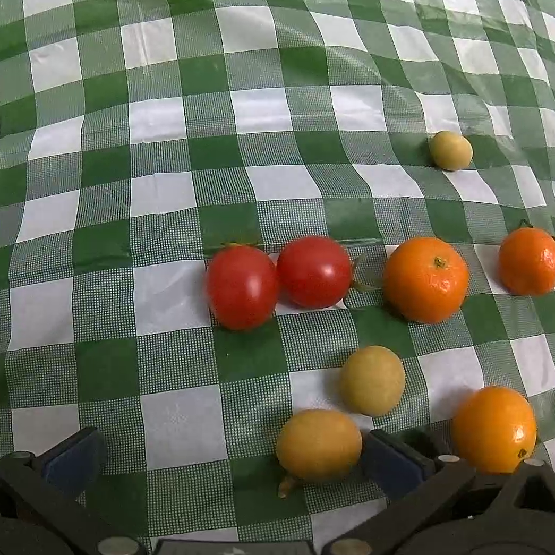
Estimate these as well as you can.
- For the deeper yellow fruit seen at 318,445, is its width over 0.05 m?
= no
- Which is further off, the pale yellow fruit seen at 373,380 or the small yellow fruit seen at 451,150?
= small yellow fruit
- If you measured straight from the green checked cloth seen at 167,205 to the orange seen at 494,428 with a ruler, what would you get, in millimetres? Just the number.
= 176
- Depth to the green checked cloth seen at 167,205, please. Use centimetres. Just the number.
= 18.4
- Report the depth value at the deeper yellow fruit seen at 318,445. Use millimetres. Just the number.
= 129
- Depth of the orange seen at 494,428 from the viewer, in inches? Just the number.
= 5.0
